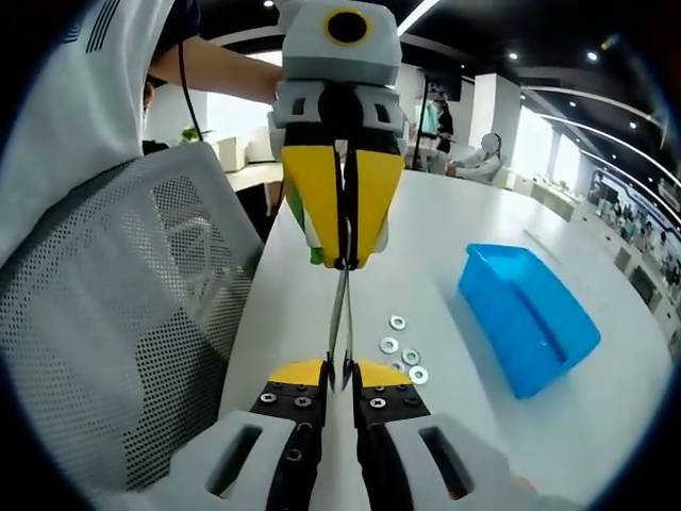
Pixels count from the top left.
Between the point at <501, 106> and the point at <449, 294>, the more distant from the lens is the point at <501, 106>.
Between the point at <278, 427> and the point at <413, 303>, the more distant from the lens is the point at <413, 303>.
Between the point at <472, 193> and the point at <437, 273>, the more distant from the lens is the point at <472, 193>.
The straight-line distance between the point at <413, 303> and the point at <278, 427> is nineteen centimetres.
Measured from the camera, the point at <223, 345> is seventeen centimetres away.
